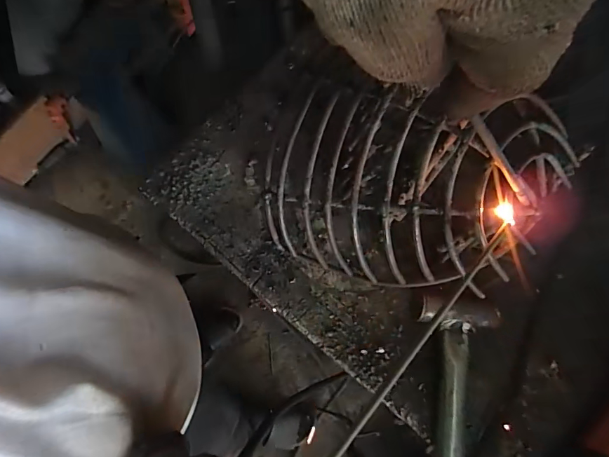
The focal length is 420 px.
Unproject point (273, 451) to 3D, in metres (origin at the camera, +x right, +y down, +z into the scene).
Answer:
(-0.084, 0.600, 1.120)

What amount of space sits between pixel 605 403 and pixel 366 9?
389 mm

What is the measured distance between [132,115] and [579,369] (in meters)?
1.31

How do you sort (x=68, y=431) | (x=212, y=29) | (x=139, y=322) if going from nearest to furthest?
(x=68, y=431)
(x=139, y=322)
(x=212, y=29)

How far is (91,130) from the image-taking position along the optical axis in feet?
4.25

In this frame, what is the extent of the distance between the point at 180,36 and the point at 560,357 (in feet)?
3.81

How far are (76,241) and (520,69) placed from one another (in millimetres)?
250

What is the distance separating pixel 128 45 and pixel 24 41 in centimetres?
24.3

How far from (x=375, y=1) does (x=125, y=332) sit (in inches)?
10.06

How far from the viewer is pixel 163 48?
1.17 meters

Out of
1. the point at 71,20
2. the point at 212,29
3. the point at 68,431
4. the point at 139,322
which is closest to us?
the point at 68,431

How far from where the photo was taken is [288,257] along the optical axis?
38.5 cm

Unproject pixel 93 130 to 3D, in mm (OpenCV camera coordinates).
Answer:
(-652, -305, 1290)

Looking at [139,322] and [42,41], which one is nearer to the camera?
[139,322]

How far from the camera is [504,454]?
35.7 cm

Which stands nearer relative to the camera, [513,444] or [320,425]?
[513,444]

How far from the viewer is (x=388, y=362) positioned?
0.36 m

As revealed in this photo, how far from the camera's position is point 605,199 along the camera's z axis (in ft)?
1.33

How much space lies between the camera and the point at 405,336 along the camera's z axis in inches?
14.72

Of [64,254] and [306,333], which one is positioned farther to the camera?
[306,333]

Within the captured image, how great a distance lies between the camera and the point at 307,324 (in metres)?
0.37

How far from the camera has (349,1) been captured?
99 mm

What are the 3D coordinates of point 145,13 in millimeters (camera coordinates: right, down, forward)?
(-408, -552, 1071)
